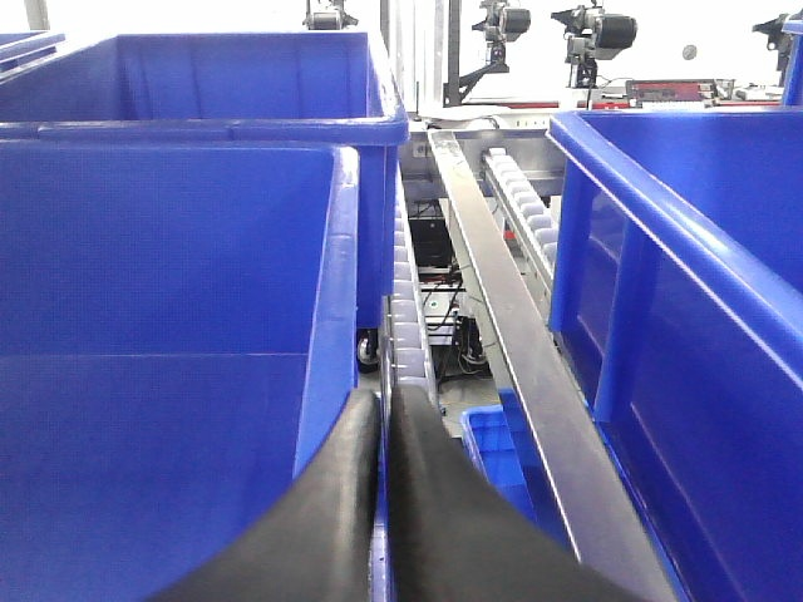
the large glossy deep-blue plastic bin seen at 679,300 side-to-side offset from the jaws (millimetres): 147 to the right
the large glossy deep-blue plastic bin seen at 679,300 along-axis offset from the gripper tips (millimetres): 177
